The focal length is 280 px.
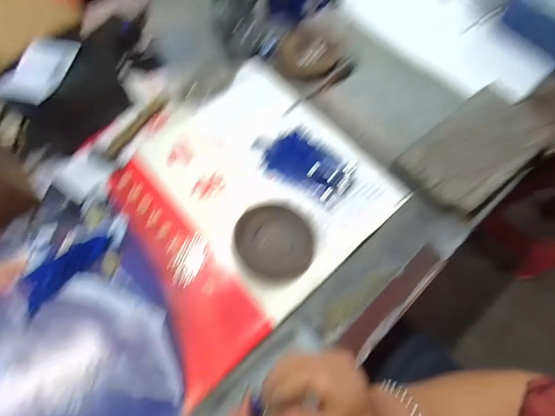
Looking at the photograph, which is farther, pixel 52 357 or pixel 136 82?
pixel 136 82

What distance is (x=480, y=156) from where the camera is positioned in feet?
1.471

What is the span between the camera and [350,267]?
15.44 inches

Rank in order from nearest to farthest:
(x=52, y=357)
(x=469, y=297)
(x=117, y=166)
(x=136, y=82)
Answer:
(x=52, y=357), (x=117, y=166), (x=136, y=82), (x=469, y=297)

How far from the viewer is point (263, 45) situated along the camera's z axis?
1.774 ft

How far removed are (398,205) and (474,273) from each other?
0.898m

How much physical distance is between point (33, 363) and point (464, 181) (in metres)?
0.644

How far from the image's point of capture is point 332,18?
1.953 ft

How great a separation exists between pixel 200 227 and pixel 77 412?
0.262 metres

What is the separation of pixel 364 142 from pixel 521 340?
3.525ft

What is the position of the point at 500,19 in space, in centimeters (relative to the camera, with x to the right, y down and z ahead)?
(46.2, -39.0, 58.5)

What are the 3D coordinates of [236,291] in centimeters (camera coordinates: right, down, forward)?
(-5.6, 11.4, 38.3)

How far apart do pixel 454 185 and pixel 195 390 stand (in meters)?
0.454

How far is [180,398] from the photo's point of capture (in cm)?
33.8

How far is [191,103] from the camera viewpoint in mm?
500

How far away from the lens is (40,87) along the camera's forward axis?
0.385 m

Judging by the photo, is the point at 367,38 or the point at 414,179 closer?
the point at 414,179

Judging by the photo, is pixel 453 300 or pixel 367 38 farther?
pixel 453 300

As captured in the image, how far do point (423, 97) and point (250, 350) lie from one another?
50.6cm

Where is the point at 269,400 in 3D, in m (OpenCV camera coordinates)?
(-0.006, 0.150, 0.219)

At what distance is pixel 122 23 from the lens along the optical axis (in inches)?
21.13

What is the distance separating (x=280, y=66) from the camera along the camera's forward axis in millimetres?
533

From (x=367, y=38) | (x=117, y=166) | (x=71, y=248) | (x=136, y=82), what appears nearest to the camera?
(x=71, y=248)
